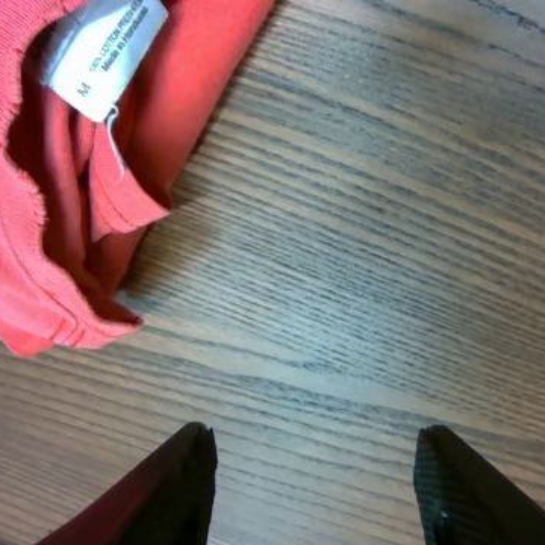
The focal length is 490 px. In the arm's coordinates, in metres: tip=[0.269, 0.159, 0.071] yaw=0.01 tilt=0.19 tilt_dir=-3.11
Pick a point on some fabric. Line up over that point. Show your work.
Fabric: pixel (17, 255)
Going straight down, the gripper lands at: (358, 277)
Offset right in the image ≈ -0.095 m
Offset up in the image ≈ 0.016 m
Image right, in the arm's axes = (cos(yaw), sin(yaw)) = (cos(0.01), sin(0.01)) = (1.000, 0.010)
Image up, in the arm's axes = (-sin(yaw), cos(yaw)) = (-0.010, 1.000)
Move = offset right * image right + offset up * image up = -0.095 * (1.000, 0.010) + 0.016 * (-0.010, 1.000) = (-0.095, 0.015) m
Target = tip + move = (0.269, 0.159) + (-0.095, 0.015) = (0.174, 0.174) m
Distance to move = sqrt((-0.095)^2 + 0.015^2) = 0.096 m
Lined up to begin with (within 0.02 m)? 0.096 >= 0.02, so no
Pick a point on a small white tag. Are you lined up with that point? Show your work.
Small white tag: pixel (100, 40)
Going straight down, the gripper lands at: (358, 277)
Offset right in the image ≈ -0.060 m
Offset up in the image ≈ 0.072 m
Image right, in the arm's axes = (cos(yaw), sin(yaw)) = (cos(0.01), sin(0.01)) = (1.000, 0.010)
Image up, in the arm's axes = (-sin(yaw), cos(yaw)) = (-0.010, 1.000)
Move = offset right * image right + offset up * image up = -0.060 * (1.000, 0.010) + 0.072 * (-0.010, 1.000) = (-0.061, 0.071) m
Target = tip + move = (0.269, 0.159) + (-0.061, 0.071) = (0.208, 0.230) m
Distance to move = sqrt((-0.061)^2 + 0.071^2) = 0.094 m
Lined up (within 0.02 m)? 0.094 >= 0.02, so no
